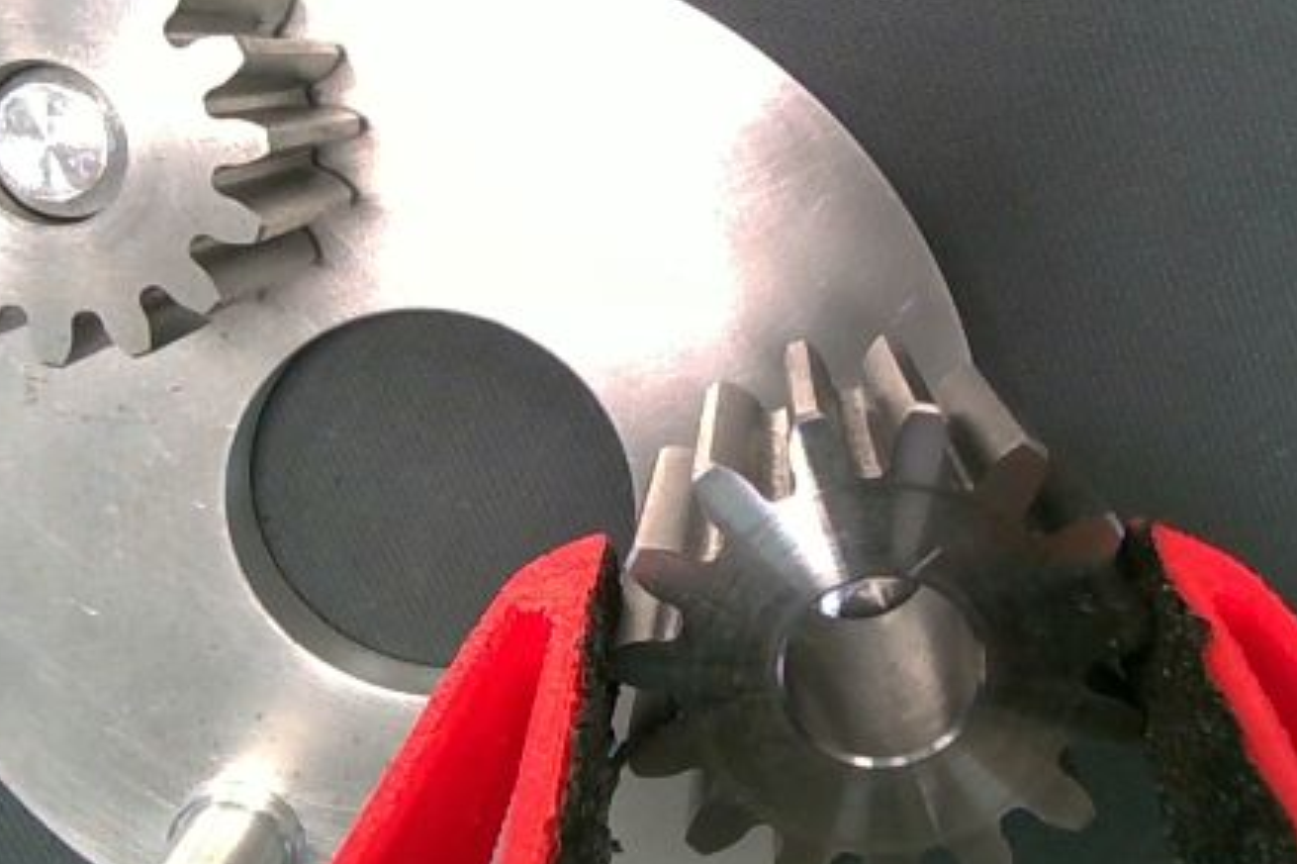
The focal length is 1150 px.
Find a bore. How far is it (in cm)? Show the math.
Location: (48, 144)
Edges: (26, 207), (70, 75)
Size in the image = sqrt((70 - 26)^2 + (207 - 75)^2) = 139 px
Actual size ≈ 1.3 cm
Distance from the camera = focal length * actual size / size in the image = 1150 * 1.3 / 139 = 10.8 cm
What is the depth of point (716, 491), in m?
0.087
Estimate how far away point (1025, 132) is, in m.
0.138
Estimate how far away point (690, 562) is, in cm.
8.7
